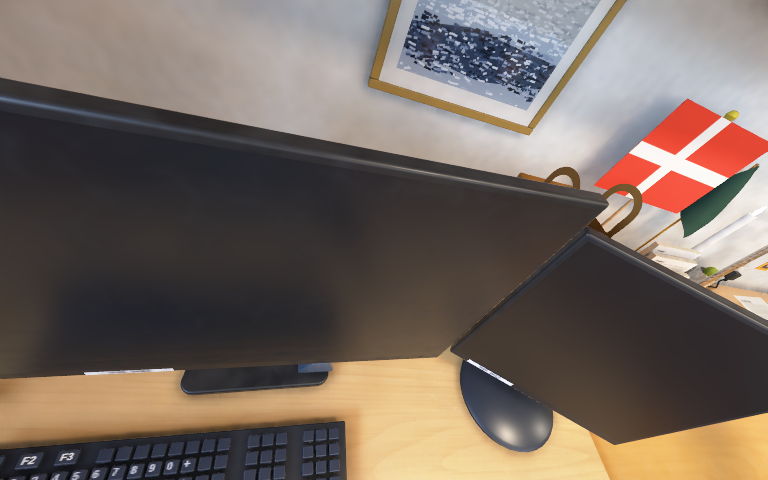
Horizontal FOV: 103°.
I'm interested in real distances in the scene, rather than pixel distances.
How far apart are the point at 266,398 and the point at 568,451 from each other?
0.594m

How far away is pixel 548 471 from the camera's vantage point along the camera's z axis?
571 millimetres

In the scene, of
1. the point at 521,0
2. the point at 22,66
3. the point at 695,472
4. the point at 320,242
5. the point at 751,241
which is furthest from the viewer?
the point at 751,241

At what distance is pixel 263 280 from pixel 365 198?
0.129 m

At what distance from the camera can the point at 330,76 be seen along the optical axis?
1.971 feet

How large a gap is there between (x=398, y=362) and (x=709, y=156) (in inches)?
34.47

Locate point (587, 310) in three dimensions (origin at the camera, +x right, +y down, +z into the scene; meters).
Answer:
(0.266, 0.092, 0.398)

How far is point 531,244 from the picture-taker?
300 mm

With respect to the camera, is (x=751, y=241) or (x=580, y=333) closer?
(x=580, y=333)

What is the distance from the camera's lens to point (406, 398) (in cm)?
57.8

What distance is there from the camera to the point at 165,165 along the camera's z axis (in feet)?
0.579

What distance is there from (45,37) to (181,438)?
2.300ft

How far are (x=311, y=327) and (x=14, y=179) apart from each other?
10.44 inches

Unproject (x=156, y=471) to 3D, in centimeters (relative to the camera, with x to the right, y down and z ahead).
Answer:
(-29.4, 30.0, 39.4)

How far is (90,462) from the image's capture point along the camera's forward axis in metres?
0.385

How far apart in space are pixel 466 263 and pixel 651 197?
32.35 inches

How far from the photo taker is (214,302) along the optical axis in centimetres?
29.1

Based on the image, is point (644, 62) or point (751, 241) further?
point (751, 241)

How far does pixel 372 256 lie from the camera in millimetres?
274

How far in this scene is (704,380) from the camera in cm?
39.3

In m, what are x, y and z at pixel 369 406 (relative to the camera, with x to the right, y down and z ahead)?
(-0.026, 0.300, 0.549)

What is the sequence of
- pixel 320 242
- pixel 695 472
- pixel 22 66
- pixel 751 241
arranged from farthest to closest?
pixel 751 241, pixel 695 472, pixel 22 66, pixel 320 242

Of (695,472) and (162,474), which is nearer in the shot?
(162,474)
